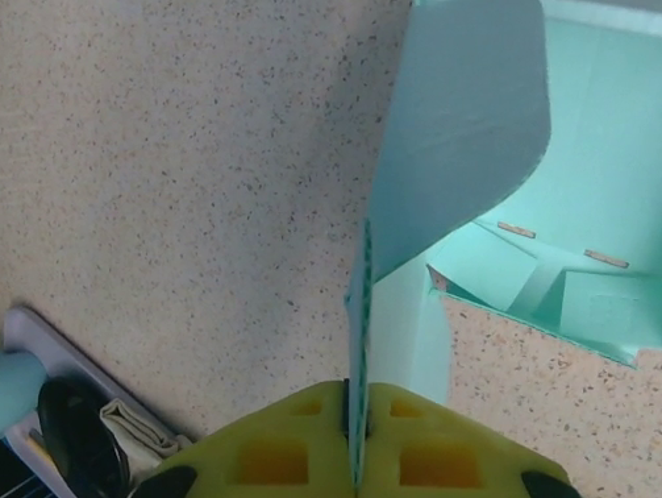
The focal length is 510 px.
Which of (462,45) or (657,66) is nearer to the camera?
(462,45)

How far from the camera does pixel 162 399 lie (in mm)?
480

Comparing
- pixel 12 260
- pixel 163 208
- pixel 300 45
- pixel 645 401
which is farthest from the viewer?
pixel 12 260

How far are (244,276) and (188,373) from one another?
4.90 inches

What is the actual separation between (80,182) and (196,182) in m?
0.143

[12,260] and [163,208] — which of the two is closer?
[163,208]

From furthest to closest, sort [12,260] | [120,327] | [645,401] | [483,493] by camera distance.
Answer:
[12,260] → [120,327] → [645,401] → [483,493]

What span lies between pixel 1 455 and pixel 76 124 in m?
0.510

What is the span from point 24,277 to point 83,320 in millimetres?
99

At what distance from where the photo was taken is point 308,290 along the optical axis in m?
0.353

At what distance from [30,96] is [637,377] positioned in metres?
0.512

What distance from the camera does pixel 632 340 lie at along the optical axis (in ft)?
0.749

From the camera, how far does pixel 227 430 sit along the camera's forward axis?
0.241ft

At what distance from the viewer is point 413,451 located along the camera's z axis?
0.232ft

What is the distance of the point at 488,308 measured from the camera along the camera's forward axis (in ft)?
0.858

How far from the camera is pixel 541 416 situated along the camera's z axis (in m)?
0.289

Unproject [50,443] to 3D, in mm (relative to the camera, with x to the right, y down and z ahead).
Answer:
(-299, 207, 565)

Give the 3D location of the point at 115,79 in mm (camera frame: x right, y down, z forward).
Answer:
(-167, -131, 396)

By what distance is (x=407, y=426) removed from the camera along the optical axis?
0.074 meters

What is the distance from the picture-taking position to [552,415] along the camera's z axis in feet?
0.934

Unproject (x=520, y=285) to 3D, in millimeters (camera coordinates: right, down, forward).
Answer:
(96, 18, 256)

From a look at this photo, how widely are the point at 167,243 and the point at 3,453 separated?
500 mm
